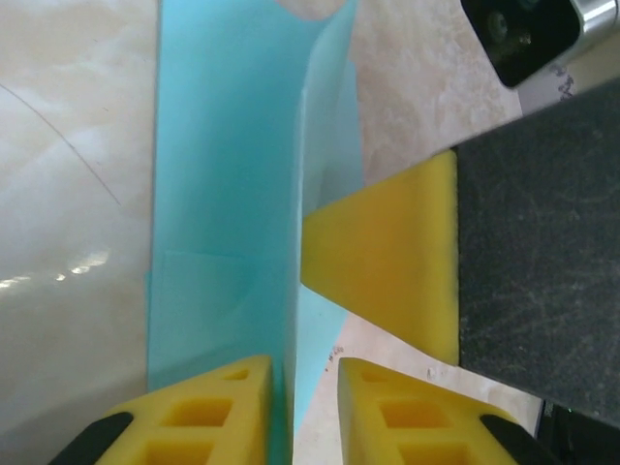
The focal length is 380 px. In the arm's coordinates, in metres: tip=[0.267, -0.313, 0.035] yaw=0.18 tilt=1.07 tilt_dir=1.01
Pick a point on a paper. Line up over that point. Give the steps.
Paper: pixel (255, 82)
Spot straight below the gripper: (249, 369)
Gap right in the image ≈ -0.004 m
Gap up in the image ≈ 0.089 m
Image right, in the arm's axes = (cos(yaw), sin(yaw)) = (cos(0.18), sin(0.18)) = (0.984, 0.179)
Image up, in the arm's axes = (-sin(yaw), cos(yaw)) = (-0.179, 0.984)
Move = gap right * image right + gap up * image up = -0.004 * (0.984, 0.179) + 0.089 * (-0.179, 0.984) = (-0.020, 0.087) m
Goal = tip + move = (0.267, -0.313) + (-0.020, 0.087) = (0.247, -0.226) m
Length of the move = sqrt((-0.020)^2 + 0.087^2) = 0.089 m
Lined up before the move (within 0.02 m)? 0.089 >= 0.02, so no
